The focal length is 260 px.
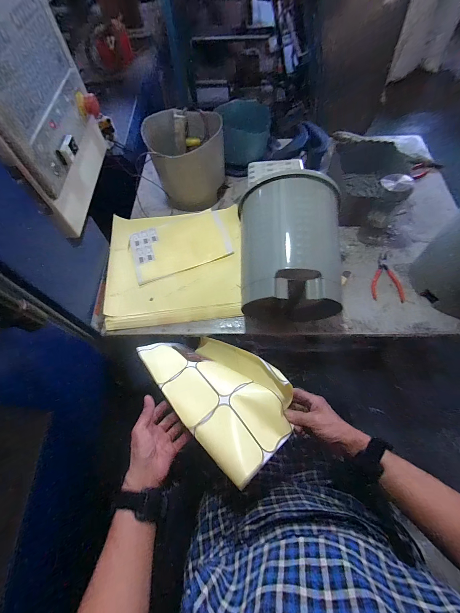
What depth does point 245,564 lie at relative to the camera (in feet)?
0.86

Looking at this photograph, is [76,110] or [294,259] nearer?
[294,259]

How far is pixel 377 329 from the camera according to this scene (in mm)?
638

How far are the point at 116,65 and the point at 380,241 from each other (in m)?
1.51

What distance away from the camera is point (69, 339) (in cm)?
52.5

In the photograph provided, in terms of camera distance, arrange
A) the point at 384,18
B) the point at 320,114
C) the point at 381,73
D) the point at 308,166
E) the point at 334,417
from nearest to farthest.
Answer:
the point at 334,417, the point at 308,166, the point at 384,18, the point at 381,73, the point at 320,114

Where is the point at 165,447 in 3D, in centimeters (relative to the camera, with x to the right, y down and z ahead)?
(-10.9, 23.7, 43.1)

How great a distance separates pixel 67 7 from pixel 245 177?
6.377ft

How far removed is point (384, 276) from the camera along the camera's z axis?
70.1 centimetres

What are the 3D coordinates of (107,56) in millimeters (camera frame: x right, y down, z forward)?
(-596, -1222, 1253)

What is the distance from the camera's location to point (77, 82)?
1.880ft

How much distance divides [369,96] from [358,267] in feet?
4.41

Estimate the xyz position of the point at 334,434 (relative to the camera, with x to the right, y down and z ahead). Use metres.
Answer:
(0.158, 0.193, 0.387)

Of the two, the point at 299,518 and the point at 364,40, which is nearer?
the point at 299,518

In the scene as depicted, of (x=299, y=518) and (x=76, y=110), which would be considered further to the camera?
(x=76, y=110)

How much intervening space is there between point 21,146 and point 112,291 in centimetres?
34.2

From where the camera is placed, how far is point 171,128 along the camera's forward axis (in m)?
0.76

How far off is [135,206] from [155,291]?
336 millimetres

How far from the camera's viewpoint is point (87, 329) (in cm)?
61.3

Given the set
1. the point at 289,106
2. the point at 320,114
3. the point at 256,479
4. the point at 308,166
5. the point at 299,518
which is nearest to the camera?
the point at 299,518

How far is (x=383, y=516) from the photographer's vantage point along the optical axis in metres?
0.41

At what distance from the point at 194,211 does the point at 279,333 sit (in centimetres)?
49.3

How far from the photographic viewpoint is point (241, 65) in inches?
71.36
